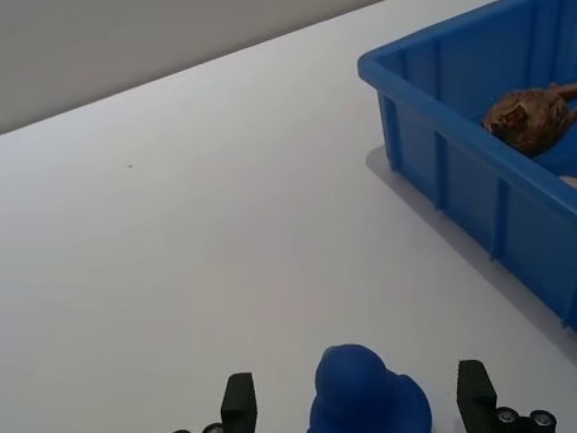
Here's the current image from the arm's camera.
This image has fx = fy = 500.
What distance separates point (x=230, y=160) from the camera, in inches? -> around 13.7 inches
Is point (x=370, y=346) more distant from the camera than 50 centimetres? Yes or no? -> no
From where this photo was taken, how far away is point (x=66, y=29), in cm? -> around 44.2 centimetres
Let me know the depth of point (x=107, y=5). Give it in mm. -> around 443 millimetres
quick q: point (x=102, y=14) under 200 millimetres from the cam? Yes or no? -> no
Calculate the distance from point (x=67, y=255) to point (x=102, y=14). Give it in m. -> around 0.246 metres
